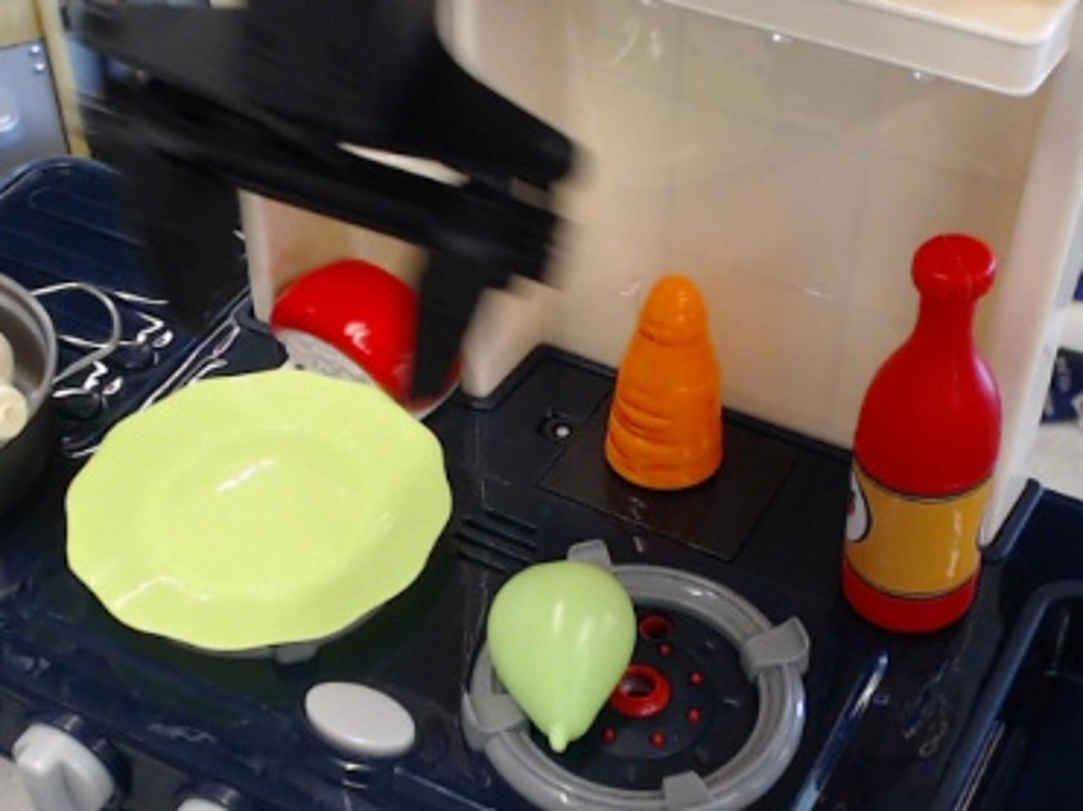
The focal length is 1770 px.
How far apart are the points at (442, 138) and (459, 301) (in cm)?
3.4
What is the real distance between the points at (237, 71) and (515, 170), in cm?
5.8
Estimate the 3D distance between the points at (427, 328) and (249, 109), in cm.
5.6
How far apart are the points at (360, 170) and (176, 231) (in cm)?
4.1
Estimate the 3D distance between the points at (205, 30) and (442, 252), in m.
0.064
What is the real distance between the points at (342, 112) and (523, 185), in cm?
4.3
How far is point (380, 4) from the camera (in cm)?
31.4
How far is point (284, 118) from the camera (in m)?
0.337
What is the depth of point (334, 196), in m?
0.358
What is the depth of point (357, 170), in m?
0.357
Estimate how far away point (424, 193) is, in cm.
35.5
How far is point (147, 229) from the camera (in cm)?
36.7
